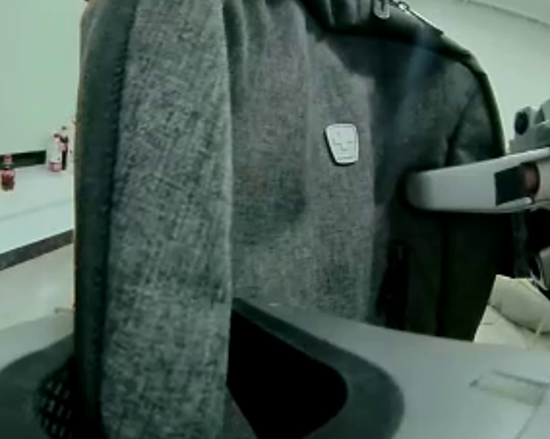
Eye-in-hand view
**How far is the surface at 436,263 to the surface at 167,204 (mm)? A rough figure will do.**
219 millimetres

**How far is the surface at 146,97 to the surface at 28,37 (mm)? A rough figure will do.**
1453 millimetres

**How far is the surface at 419,115 to the surface at 198,178 (mm)? A rough figure will do.**
210 millimetres

**Depth reading at the surface at 436,263 (mm)? A rough figure will do.**
225 millimetres

**Let me know the depth of the surface at 167,204. (in mm) A rough figure will do.**
68 millimetres

